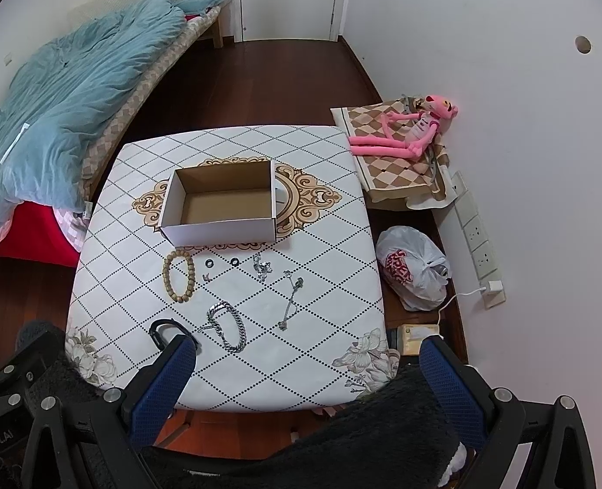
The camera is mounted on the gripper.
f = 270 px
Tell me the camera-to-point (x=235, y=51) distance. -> Roughly 179.3 centimeters from the viewpoint.
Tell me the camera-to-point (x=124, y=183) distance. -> Roughly 49.8 centimeters from the viewpoint.
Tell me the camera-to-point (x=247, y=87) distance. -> Roughly 146.5 centimeters from the viewpoint.
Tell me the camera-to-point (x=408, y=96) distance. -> Roughly 101.2 centimeters from the viewpoint.
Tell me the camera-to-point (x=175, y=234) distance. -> Roughly 39.6 centimeters from the viewpoint.
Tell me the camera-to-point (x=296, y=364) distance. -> Roughly 35.4 centimeters from the viewpoint.
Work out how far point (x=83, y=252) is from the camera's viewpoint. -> About 41.4 centimeters.
